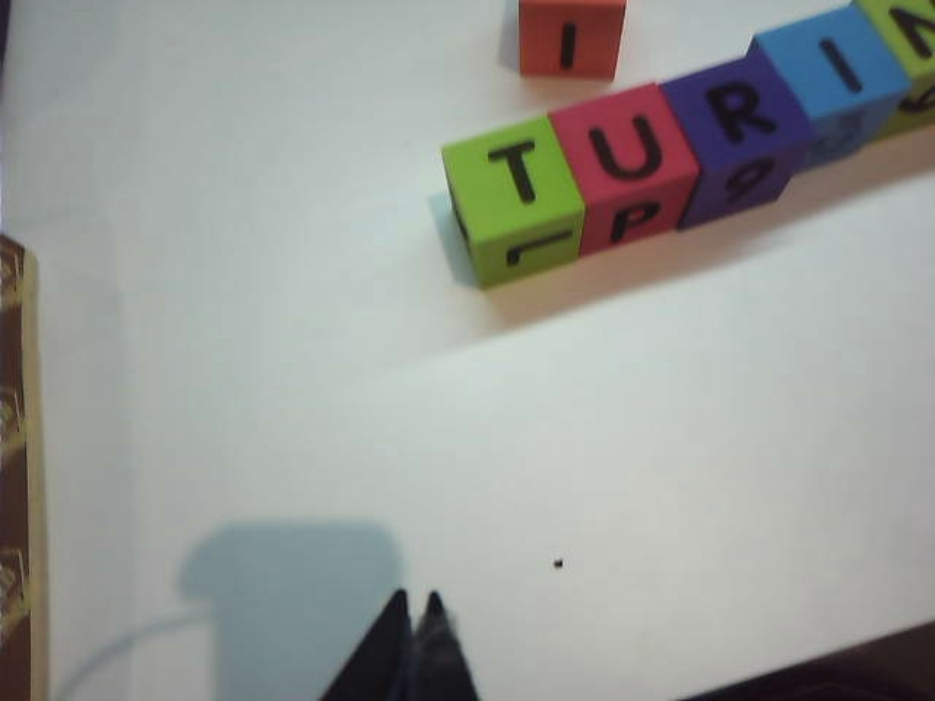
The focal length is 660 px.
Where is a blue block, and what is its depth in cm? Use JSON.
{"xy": [849, 81], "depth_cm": 28.7}
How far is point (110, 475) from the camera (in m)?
0.30
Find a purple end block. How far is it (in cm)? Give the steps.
Location: (748, 130)
Edge pixels: (711, 69), (755, 205)
Size in pixels = √((755 − 711)² + (205 − 69)²) = 143 px
Real size ≈ 6.6 cm
Depth = focal length × real size ÷ size in pixels = 660 × 6.6 ÷ 143 = 30.5 cm
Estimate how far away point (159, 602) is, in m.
0.28
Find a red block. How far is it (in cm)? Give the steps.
Location: (624, 145)
Edge pixels: (607, 97), (647, 236)
Size in pixels = √((647 − 607)² + (236 − 97)²) = 145 px
Real size ≈ 6.6 cm
Depth = focal length × real size ÷ size in pixels = 660 × 6.6 ÷ 145 = 30.0 cm
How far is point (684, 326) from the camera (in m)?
0.31
